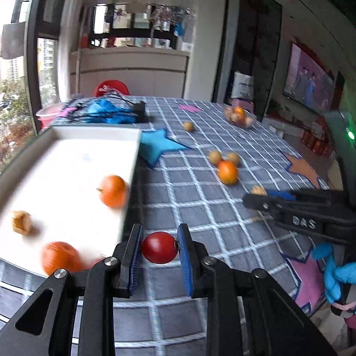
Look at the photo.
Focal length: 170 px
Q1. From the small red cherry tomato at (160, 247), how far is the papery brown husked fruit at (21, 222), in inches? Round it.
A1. 6 inches.

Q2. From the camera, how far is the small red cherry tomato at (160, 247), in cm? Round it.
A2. 10 centimeters.

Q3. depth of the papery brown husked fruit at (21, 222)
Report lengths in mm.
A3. 118 millimeters.

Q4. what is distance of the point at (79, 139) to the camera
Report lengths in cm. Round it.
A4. 30 centimeters.

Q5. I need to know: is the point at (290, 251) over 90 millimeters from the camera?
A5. Yes.

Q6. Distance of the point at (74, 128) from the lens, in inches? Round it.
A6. 11 inches.

